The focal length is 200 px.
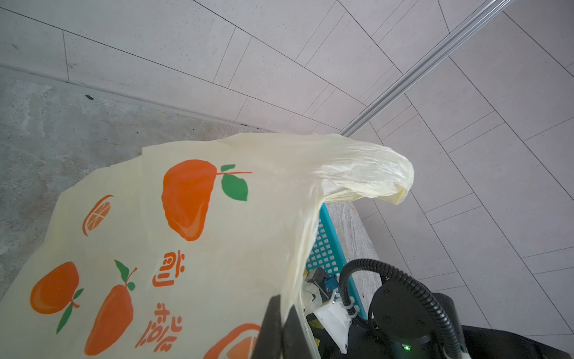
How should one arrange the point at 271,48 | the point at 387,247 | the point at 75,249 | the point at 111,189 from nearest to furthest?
1. the point at 75,249
2. the point at 111,189
3. the point at 271,48
4. the point at 387,247

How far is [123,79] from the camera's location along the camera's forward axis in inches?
14.85

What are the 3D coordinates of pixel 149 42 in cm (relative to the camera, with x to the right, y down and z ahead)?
(-23.0, -24.6, 35.6)

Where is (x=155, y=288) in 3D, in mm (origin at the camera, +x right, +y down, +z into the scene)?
(-94, 70, 153)

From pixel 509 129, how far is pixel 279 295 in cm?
77.0

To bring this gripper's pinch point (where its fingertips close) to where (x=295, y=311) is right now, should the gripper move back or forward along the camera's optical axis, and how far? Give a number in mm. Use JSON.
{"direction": "back", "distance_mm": 19}

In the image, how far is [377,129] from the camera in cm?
76.7

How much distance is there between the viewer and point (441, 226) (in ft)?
2.047

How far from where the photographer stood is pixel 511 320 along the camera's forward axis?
20.45 inches

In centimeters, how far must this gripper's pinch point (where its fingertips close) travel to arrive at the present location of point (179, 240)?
10.7

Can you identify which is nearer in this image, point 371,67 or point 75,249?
point 75,249

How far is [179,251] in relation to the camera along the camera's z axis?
0.161 metres

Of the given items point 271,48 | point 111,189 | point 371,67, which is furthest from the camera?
point 371,67

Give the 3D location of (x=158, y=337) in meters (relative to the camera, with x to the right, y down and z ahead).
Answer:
(-0.080, 0.093, 0.134)

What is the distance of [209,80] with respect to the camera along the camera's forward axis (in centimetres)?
44.7

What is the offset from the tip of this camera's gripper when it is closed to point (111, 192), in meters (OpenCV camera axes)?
(-0.167, -0.049, 0.107)

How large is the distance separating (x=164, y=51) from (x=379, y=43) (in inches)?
19.88

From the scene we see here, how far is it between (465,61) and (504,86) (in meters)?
0.121

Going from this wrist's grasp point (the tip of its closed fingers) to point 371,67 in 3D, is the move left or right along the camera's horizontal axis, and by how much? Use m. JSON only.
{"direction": "right", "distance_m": 0.269}

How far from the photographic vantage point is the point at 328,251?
439 millimetres

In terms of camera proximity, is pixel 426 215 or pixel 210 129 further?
pixel 426 215

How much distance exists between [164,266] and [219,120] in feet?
1.342

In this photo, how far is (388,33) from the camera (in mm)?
501

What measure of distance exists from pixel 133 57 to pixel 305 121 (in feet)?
1.547

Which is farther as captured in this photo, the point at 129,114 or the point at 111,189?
the point at 129,114

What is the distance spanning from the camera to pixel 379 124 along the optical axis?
29.94 inches

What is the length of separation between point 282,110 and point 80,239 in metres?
0.526
